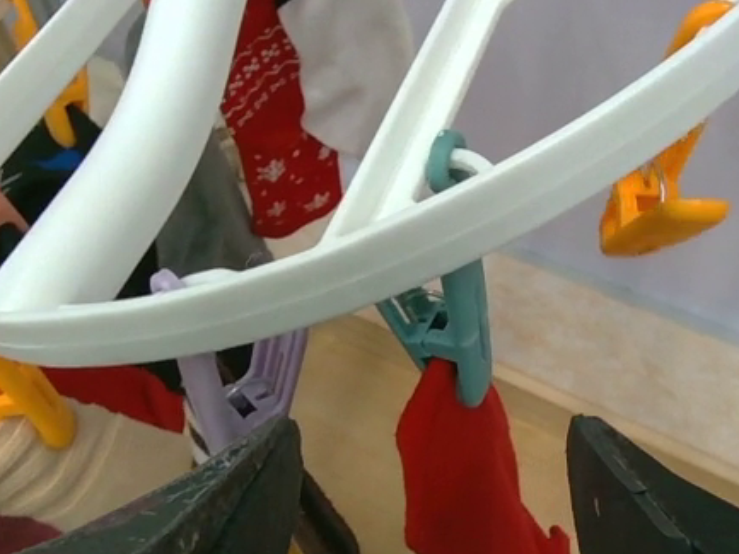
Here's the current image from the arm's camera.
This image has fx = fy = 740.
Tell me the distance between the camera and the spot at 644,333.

About 69.1 cm

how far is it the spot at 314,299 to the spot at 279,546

About 4.7 cm

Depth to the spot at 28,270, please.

About 17.4 cm

